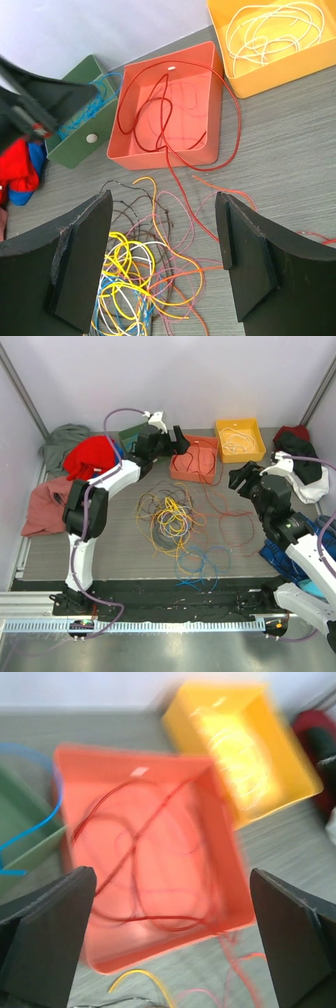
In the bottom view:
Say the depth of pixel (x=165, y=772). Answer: 0.348 meters.
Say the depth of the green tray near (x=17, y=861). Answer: 0.202 meters.
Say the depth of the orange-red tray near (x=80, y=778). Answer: 0.297 meters.
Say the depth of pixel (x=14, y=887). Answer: 0.255 meters.
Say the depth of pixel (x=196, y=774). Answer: 0.363 meters.
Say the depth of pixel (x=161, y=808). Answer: 0.356 meters.
